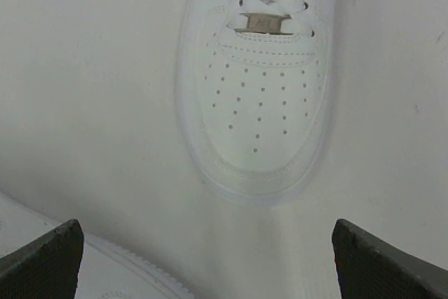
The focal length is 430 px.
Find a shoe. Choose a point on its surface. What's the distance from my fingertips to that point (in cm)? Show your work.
Where the fingertips would meet: pixel (205, 232), depth ≈ 14.9 cm
Shoe: pixel (255, 47), depth ≈ 22.2 cm
Ahead = object depth - fingertip depth = 22.2 - 14.9 = 7.3 cm
Right of the fingertips ≈ 2.5 cm
Down from the fingertips ≈ -8.5 cm
Total distance = √(ahead² + right² + down²) = √(7.3² + 2.5² + (-8.5)²) = 11.5 cm
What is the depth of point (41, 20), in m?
0.312
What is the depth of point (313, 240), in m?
0.261
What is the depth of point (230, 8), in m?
0.233
